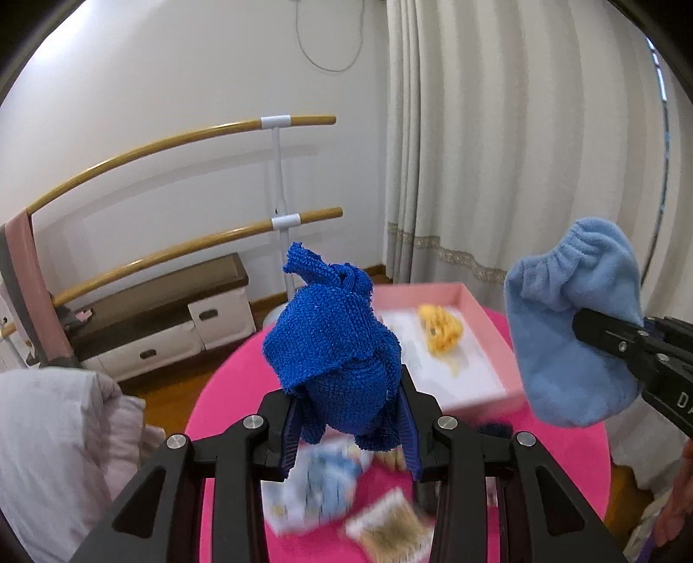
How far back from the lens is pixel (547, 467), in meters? I'd estimate 0.048 meters.
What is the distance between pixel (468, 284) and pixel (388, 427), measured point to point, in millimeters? The distance is about 1422 millimeters.
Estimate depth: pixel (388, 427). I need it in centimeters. Roughly 10.6 centimeters from the viewpoint.
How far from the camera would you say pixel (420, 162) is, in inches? I'd say 50.6 inches.
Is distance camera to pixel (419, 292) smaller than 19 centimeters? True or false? False
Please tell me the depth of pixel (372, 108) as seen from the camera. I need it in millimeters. I'd estimate 1409 millimeters.
